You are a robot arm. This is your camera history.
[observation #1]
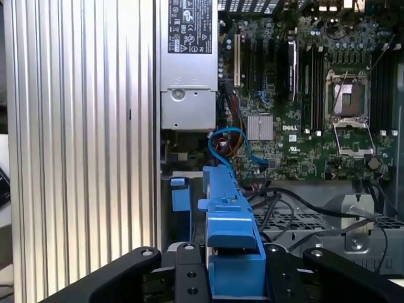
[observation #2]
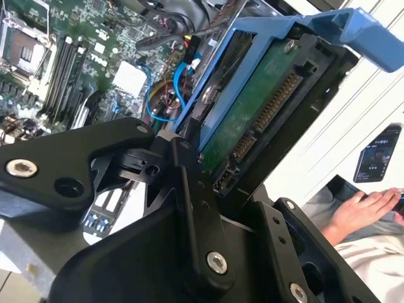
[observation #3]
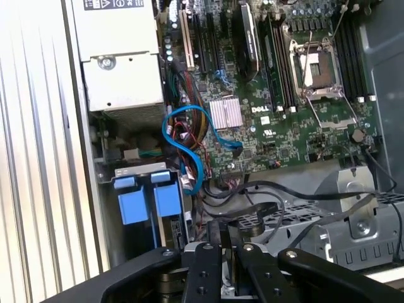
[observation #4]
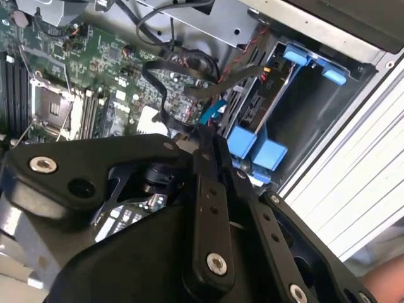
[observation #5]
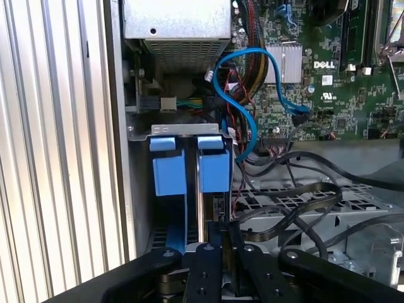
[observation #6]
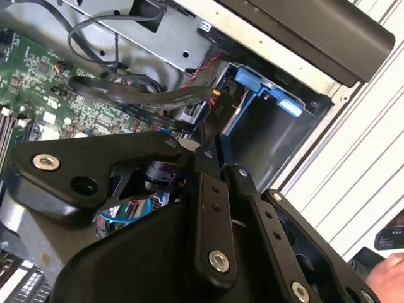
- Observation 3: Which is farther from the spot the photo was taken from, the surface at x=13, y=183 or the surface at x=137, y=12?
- The surface at x=13, y=183 is the farther one.
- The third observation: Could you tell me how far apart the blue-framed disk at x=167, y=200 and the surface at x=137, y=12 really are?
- The distance is about 166 mm.
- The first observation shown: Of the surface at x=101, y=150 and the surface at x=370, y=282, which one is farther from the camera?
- The surface at x=101, y=150, I'd say.
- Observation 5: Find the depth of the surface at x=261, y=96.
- It's 299 mm away.
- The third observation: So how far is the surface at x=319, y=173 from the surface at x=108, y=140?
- approx 325 mm
